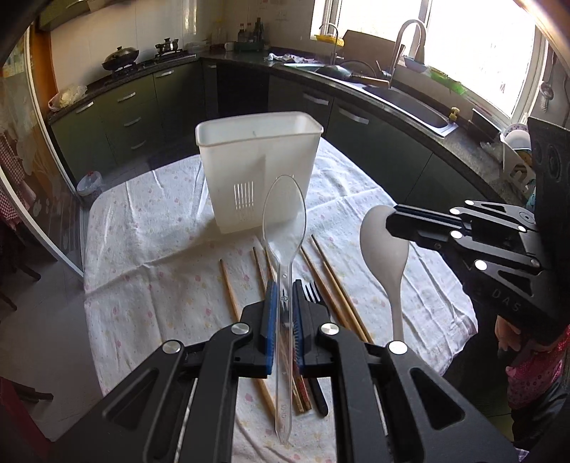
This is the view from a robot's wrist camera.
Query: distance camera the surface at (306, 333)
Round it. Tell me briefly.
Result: It's roughly 8 centimeters from the lens.
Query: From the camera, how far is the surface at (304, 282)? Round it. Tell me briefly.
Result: 29 centimeters.
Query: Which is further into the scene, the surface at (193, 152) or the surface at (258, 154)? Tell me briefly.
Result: That would be the surface at (193, 152).
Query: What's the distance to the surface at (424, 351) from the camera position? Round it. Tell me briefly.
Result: Its depth is about 23 centimeters.
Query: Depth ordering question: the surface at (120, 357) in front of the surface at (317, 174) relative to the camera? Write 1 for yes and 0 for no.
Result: 1
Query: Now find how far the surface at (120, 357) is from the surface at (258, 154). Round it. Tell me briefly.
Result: It comes to 32 centimeters.
